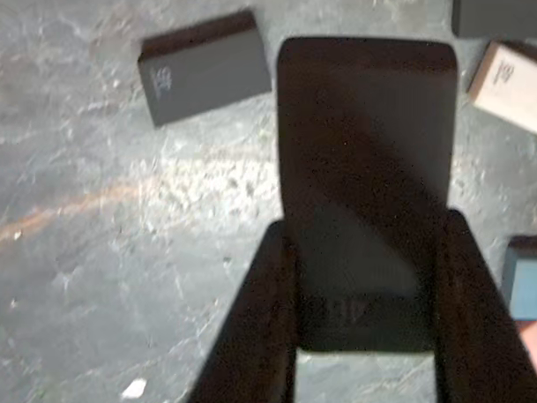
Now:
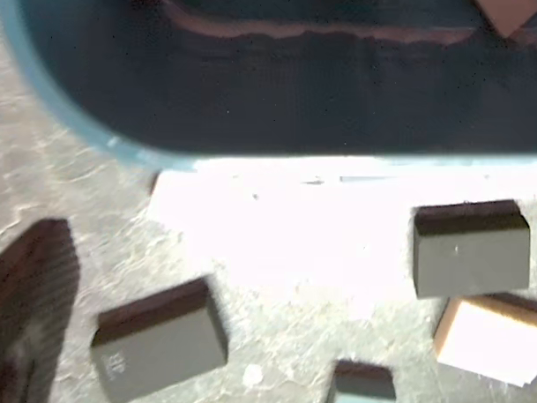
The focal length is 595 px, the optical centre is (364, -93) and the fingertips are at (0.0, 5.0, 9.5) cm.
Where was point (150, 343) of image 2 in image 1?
[196, 60]
